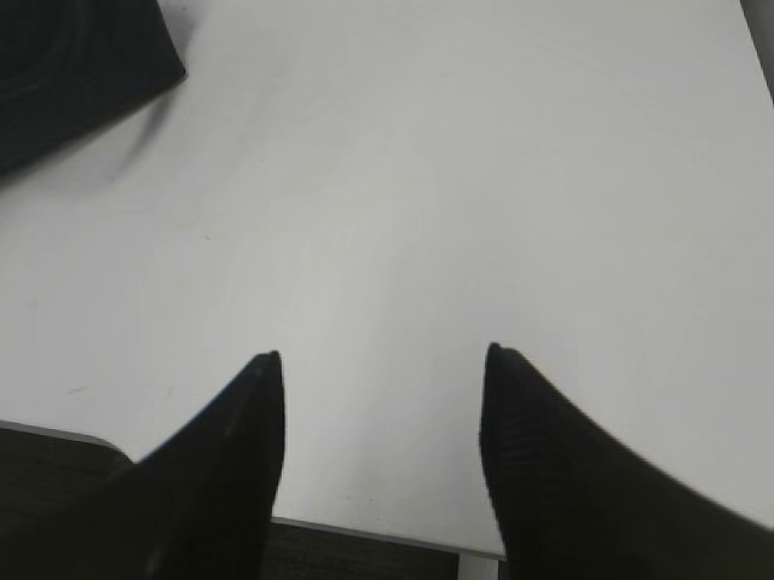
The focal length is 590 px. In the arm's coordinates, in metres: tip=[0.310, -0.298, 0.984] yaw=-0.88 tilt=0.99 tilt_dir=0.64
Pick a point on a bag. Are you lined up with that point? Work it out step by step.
Bag: at (74, 65)
Going straight down, the gripper lands at: (347, 543)
Error right in the image ≈ -0.189 m
Error up in the image ≈ 0.289 m
Image right, in the arm's axes = (cos(yaw), sin(yaw)) = (cos(-0.88), sin(-0.88)) = (0.637, -0.771)
Image up, in the arm's axes = (-sin(yaw), cos(yaw)) = (0.771, 0.637)
Move = error right × image right + error up × image up = -0.189 × (0.637, -0.771) + 0.289 × (0.771, 0.637) = (0.102, 0.330) m
Goal = tip + move = (0.310, -0.298) + (0.102, 0.330) = (0.412, 0.032) m
Distance to move = √(0.102² + 0.330²) = 0.345 m
Lined up (within 0.02 m)? 0.345 ≥ 0.02, so no
